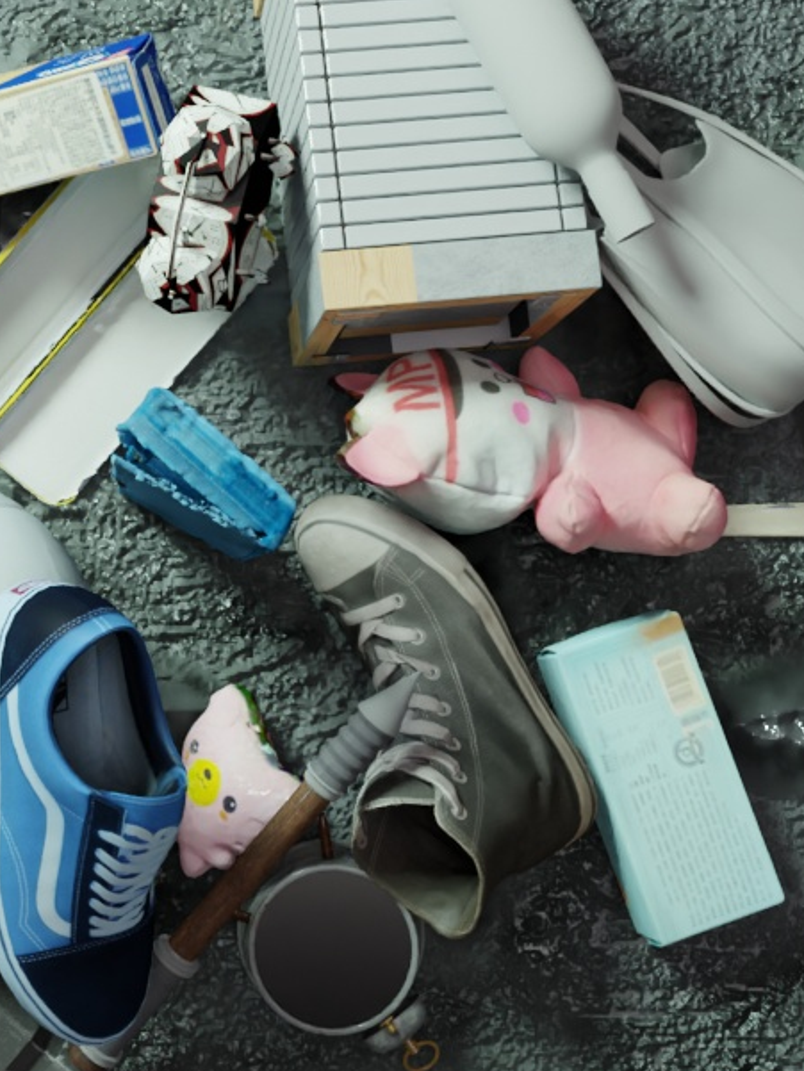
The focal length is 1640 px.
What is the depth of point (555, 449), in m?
0.864
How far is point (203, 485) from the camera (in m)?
0.811
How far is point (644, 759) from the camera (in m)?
0.892
